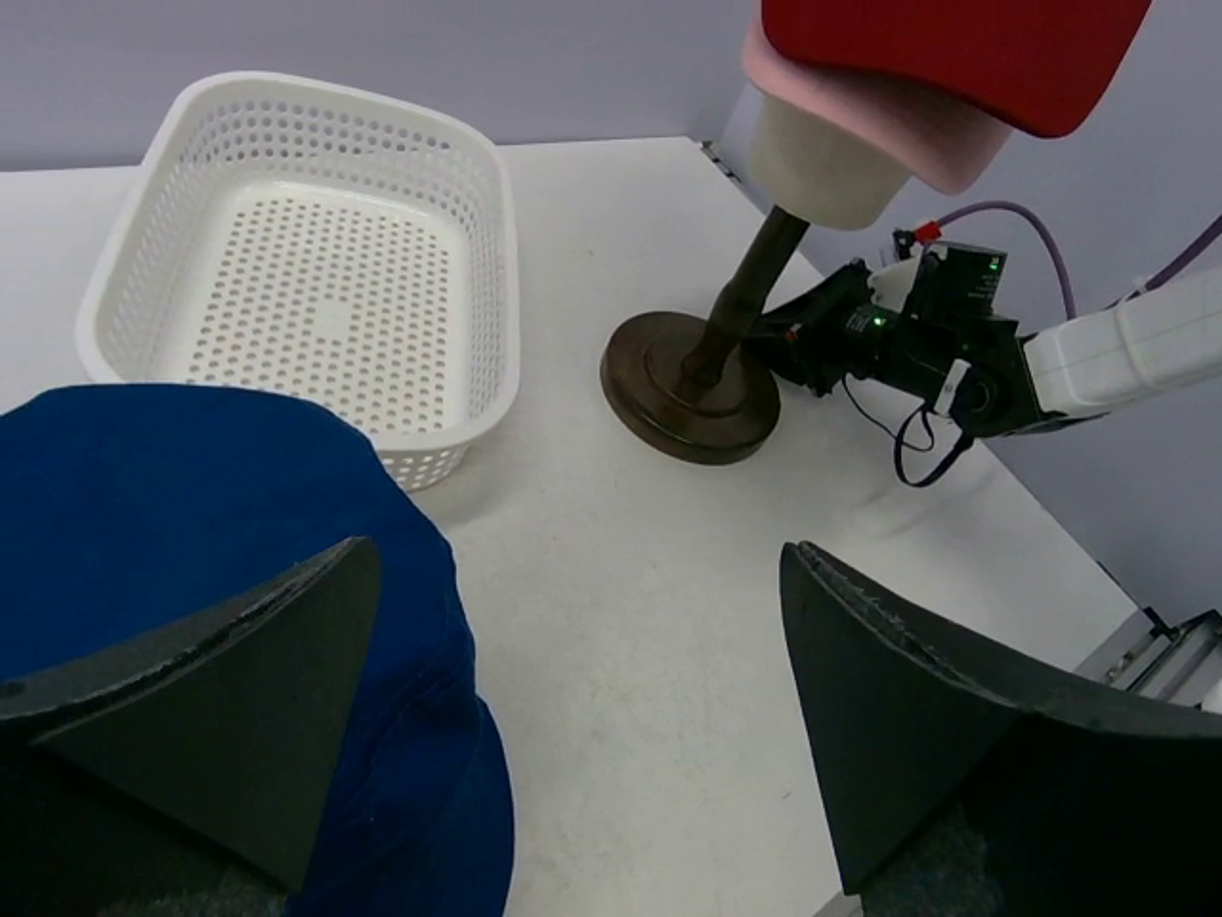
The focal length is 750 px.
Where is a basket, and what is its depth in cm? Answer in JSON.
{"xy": [482, 287], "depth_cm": 57.8}
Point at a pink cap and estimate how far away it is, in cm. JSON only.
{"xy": [860, 107], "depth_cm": 31.1}
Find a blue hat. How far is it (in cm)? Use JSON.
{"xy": [191, 497], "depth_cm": 19.7}
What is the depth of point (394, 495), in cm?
23.3
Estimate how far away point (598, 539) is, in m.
0.518
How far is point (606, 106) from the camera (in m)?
0.812
